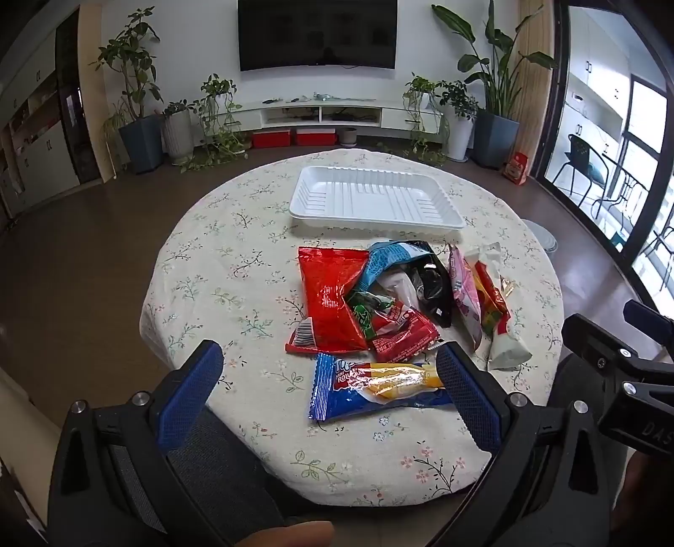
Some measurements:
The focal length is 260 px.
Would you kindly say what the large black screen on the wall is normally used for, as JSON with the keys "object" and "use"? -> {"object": "television", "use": "watching programmes and videos"}
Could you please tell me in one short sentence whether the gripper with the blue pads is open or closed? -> The gripper is open.
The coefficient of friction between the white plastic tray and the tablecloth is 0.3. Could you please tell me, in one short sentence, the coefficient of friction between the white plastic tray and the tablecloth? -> The coefficient of friction is 0.3.
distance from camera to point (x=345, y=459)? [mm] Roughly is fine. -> Roughly 164 mm.
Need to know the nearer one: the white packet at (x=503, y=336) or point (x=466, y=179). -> The white packet at (x=503, y=336).
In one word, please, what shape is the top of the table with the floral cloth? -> Round
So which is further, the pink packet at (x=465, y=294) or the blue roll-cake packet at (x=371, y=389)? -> The pink packet.
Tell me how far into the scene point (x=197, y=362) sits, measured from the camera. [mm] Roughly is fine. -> Roughly 86 mm.
